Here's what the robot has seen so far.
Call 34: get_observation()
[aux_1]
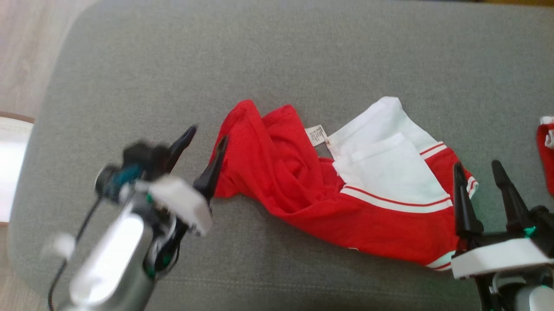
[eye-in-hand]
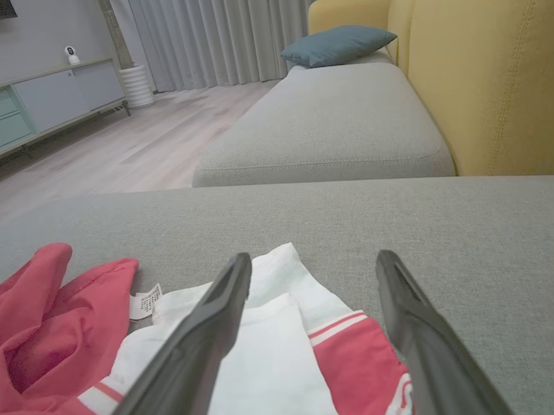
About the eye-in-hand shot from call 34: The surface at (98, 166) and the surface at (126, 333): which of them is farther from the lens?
surface at (98, 166)
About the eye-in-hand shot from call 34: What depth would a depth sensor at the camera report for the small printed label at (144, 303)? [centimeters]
27.8
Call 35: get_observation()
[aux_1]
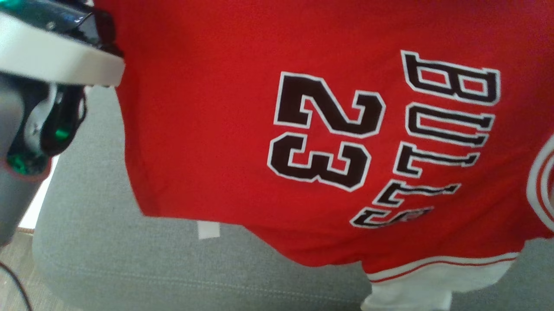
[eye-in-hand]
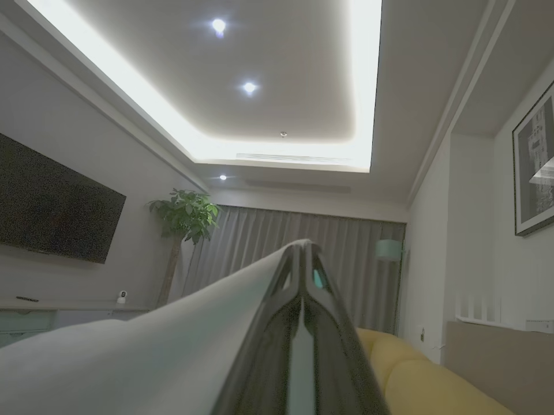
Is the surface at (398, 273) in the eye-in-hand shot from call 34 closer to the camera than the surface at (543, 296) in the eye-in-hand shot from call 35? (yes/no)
Yes.
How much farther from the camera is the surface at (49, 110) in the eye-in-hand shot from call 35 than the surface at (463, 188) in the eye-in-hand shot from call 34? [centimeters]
208.8
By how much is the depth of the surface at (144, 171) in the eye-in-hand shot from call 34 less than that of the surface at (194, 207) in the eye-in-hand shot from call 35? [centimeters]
181.5
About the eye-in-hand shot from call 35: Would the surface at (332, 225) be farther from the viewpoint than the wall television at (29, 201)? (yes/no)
Yes.
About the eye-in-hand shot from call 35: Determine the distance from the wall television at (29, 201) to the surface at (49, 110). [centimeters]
77.1
